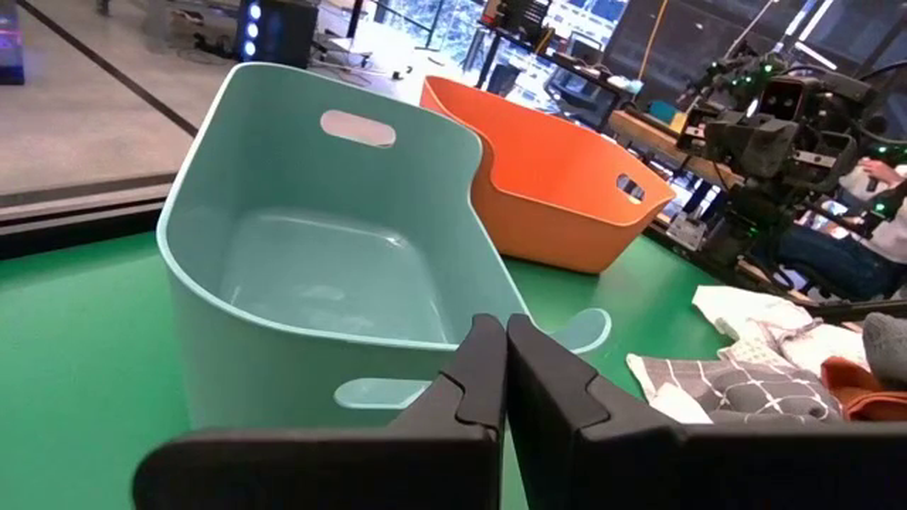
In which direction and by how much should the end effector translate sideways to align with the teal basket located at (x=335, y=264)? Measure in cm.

left by 10.9cm

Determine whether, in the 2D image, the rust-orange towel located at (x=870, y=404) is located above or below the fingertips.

below

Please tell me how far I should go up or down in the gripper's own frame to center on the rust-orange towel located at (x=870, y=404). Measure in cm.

down by 14.7cm

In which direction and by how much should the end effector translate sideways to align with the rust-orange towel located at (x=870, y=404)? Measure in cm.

right by 27.6cm

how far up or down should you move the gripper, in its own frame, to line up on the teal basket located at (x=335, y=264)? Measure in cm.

down by 7.3cm

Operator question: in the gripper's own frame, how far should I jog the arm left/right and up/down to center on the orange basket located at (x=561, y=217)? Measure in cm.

right by 9.2cm / down by 6.2cm

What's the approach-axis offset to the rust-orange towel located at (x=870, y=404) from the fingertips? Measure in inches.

6.6in

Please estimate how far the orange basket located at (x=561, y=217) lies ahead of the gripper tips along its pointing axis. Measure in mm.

350mm

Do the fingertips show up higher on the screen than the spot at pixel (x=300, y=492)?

yes

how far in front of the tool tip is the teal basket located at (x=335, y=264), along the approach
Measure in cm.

24.4cm

